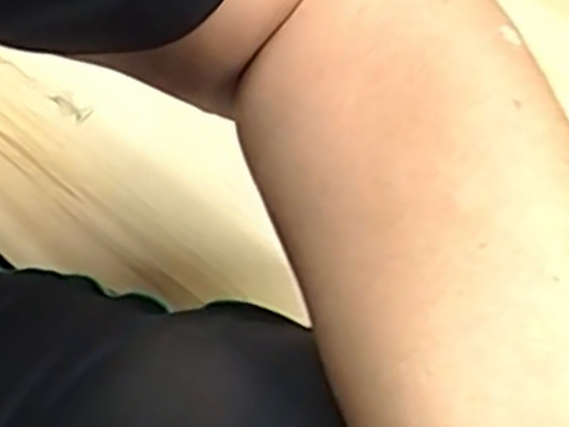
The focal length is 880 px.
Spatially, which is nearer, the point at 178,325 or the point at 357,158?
the point at 357,158

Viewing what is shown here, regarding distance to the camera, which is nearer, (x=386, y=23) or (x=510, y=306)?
(x=510, y=306)

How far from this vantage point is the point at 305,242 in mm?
203

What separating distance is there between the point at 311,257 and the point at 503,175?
0.047m

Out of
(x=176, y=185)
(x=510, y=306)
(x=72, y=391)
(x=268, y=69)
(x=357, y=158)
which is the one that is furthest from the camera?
(x=176, y=185)

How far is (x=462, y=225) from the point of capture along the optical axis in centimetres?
17.4

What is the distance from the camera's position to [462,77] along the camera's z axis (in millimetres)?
189

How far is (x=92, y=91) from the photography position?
406 mm

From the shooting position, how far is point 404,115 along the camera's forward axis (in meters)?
0.190

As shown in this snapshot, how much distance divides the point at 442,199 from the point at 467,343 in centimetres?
3.0

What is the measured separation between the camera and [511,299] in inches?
6.49

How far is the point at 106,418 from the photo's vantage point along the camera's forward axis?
242 mm

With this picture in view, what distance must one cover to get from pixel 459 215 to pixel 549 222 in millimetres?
16

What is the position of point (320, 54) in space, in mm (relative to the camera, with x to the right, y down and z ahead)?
(8, -38, 207)

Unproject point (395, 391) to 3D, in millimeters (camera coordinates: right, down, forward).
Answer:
(20, 32, 167)

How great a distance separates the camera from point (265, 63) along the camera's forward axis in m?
0.216

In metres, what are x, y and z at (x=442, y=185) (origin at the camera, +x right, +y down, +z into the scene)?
(0.031, -0.006, 0.180)

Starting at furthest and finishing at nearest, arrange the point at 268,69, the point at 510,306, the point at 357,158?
1. the point at 268,69
2. the point at 357,158
3. the point at 510,306

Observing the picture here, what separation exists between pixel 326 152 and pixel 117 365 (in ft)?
0.345

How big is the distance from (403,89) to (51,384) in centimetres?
15.0

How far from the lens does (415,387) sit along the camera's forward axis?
0.164m

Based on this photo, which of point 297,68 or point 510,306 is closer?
point 510,306

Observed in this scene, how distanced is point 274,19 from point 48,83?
0.751 feet
